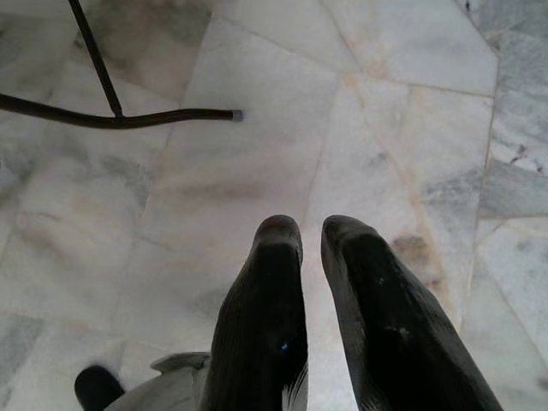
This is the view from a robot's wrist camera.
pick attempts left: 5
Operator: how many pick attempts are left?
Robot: 5 attempts
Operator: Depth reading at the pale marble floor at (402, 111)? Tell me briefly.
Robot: Depth: 0.733 m.
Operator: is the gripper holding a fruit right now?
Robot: No, it's empty.
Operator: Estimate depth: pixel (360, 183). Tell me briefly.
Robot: 0.705 m, roughly.
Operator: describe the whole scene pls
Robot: The camera looks down at a floor of irregular pale marble pieces with grey and brownish patches. Two shiny black gripper fingers reach in from the bottom, slightly apart with nothing between them. A thin dark tubular frame, like a furniture leg, stands at the top left, and a dark rounded tip and a greyish part show at the bottom left.
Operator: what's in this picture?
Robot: Two black gripper fingers pointing over a pale marble floor, with a dark metal tube frame at the top left.
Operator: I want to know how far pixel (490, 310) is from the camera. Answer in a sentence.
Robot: The depth is 0.643 m.
